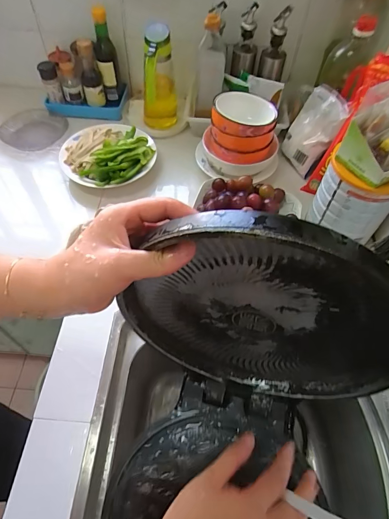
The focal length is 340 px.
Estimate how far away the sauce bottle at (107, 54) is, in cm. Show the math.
Opposite edges: (95, 5), (116, 102)
True size: about 22.9 cm
Size in the image = sqrt((116 - 95)^2 + (102 - 5)^2) = 99 px
Distance = focal length * true size / size in the image = 340 * 22.9 / 99 = 78.6 cm
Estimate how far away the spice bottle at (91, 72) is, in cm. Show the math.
Opposite edges: (83, 39), (97, 106)
True size: about 16.0 cm
Size in the image = sqrt((97 - 83)^2 + (106 - 39)^2) = 68 px
Distance = focal length * true size / size in the image = 340 * 16.0 / 68 = 80.0 cm
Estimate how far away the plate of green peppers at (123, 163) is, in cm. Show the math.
Opposite edges: (58, 156), (156, 156)
True size: about 20.6 cm
Size in the image = 156 - 58 = 98 px
Distance = focal length * true size / size in the image = 340 * 20.6 / 98 = 71.5 cm
